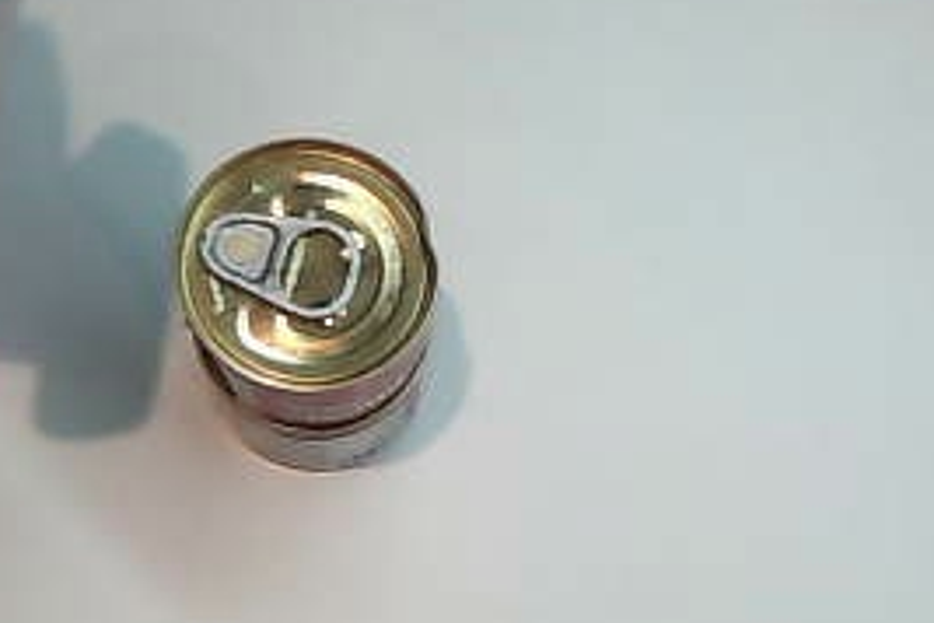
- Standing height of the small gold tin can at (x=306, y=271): 10.8 centimetres
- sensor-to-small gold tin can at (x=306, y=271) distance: 29.0 centimetres
